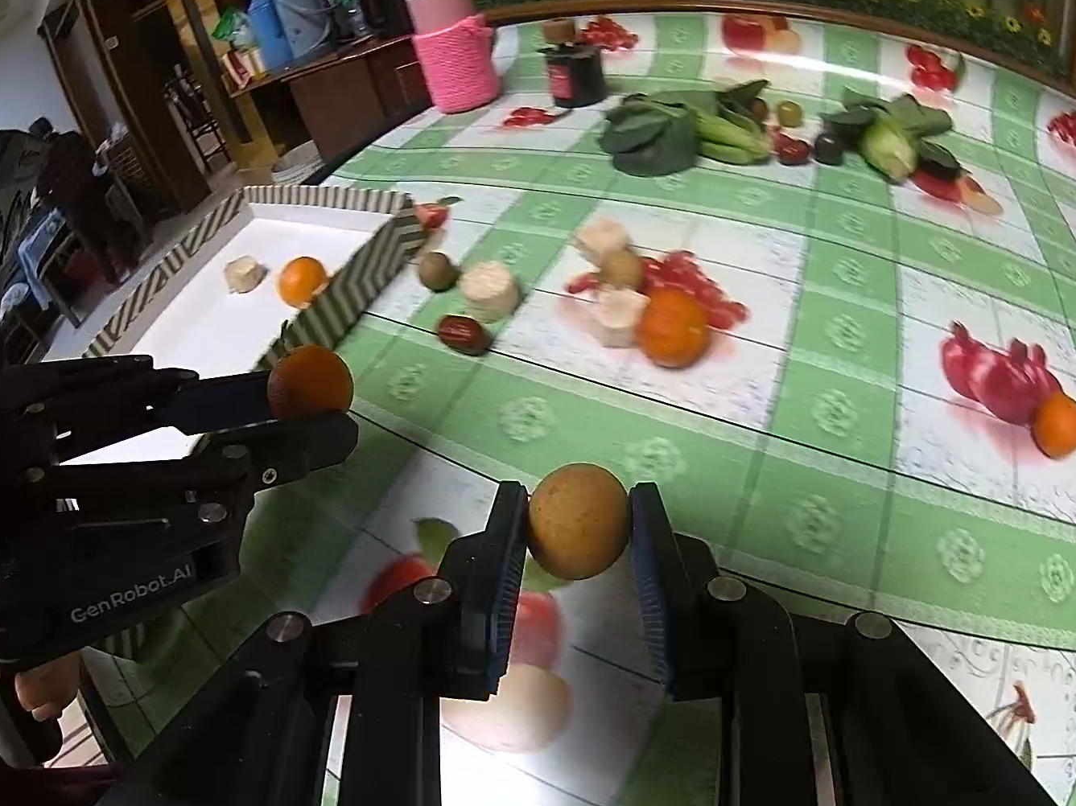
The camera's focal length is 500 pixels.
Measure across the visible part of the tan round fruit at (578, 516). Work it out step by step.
Actual span: about 2.7 cm
Opposite edges: (578, 463), (578, 580)
Span in pixels = 580 - 463 = 117 px
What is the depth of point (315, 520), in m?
0.19
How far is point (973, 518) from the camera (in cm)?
14.7
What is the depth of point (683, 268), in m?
0.26
